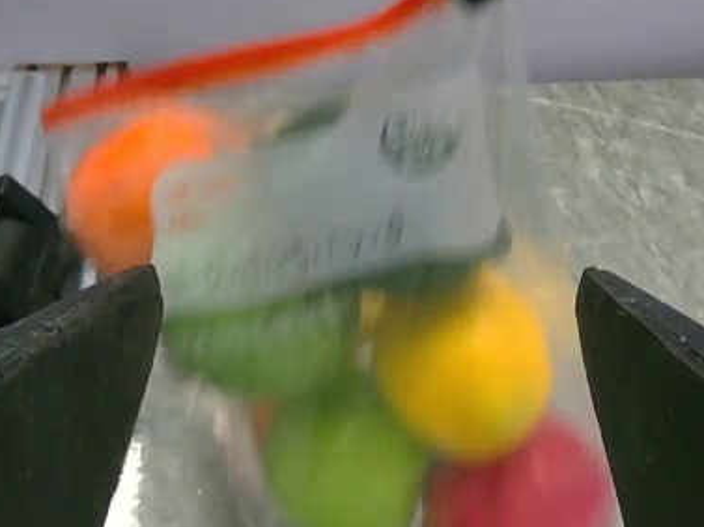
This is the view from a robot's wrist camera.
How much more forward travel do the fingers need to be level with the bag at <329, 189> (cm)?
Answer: Roughly 6.1 cm.
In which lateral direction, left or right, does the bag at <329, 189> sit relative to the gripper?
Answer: Left.
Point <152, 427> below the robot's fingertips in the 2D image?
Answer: Yes.
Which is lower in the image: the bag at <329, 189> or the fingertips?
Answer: The fingertips.
